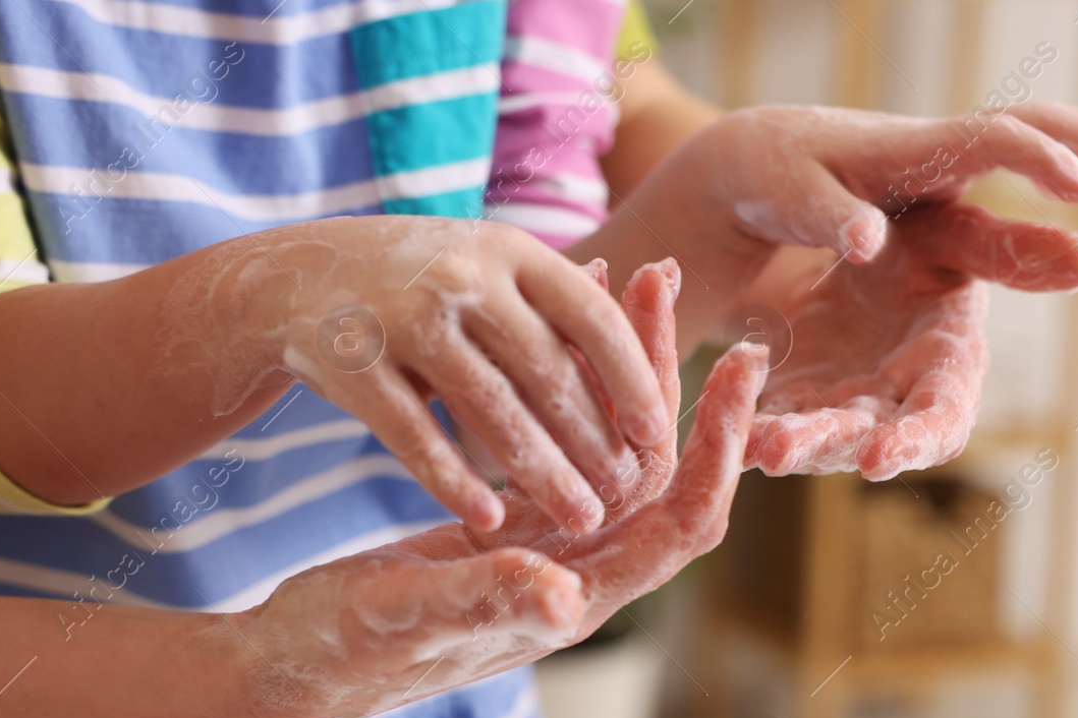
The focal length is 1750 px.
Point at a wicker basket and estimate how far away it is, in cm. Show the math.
Location: (928, 564)
Edges: (909, 646), (950, 479)
Span in pixels = √((950 - 909)² + (646 - 479)²) = 172 px
True span ≈ 18.0 cm
Distance = focal length × true span / span in pixels = 1750 × 18.0 / 172 = 183.1 cm
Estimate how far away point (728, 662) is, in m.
2.13
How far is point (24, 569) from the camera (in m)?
0.66
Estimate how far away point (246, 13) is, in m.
0.65
